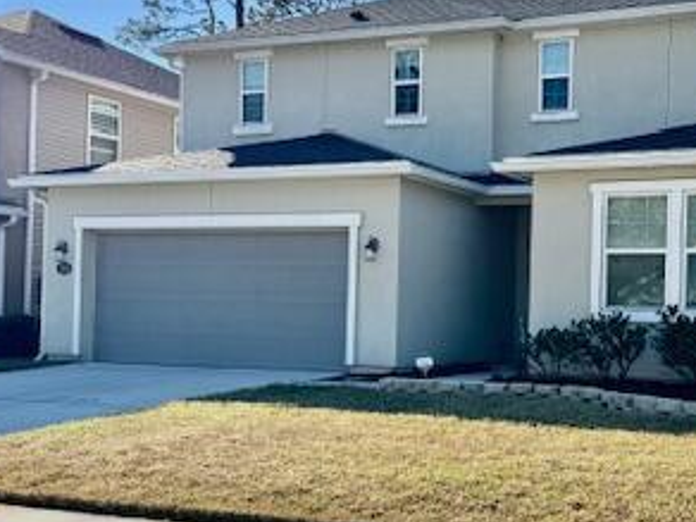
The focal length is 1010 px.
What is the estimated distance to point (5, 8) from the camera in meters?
27.9

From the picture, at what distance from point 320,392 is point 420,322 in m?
2.81

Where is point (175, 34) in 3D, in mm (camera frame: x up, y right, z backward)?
(7379, -5516, -34768)

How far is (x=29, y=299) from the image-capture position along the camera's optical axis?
75.6 ft

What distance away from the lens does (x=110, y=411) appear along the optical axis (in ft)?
38.4

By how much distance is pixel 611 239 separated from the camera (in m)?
13.1

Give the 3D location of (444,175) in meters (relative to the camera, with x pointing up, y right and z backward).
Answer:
(1.27, 1.44, -15.04)

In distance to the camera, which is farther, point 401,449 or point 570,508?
point 401,449

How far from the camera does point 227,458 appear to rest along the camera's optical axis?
27.7ft

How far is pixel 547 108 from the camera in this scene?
54.1ft

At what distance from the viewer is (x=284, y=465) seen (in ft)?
26.4

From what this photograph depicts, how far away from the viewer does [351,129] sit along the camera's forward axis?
18.1m

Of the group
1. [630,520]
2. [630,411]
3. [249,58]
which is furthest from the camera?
[249,58]

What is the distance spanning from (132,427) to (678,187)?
23.5 ft

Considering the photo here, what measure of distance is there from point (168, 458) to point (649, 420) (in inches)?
191

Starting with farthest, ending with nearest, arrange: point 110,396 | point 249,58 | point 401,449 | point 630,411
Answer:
1. point 249,58
2. point 110,396
3. point 630,411
4. point 401,449

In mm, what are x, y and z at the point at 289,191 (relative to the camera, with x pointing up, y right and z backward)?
(1022, -834, -15489)

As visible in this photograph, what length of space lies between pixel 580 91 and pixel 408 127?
3065mm

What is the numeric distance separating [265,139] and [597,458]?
39.7 ft

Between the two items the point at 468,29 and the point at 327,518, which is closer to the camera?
the point at 327,518

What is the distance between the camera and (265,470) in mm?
7924

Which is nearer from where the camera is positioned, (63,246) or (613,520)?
(613,520)

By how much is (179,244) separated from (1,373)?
10.7 ft
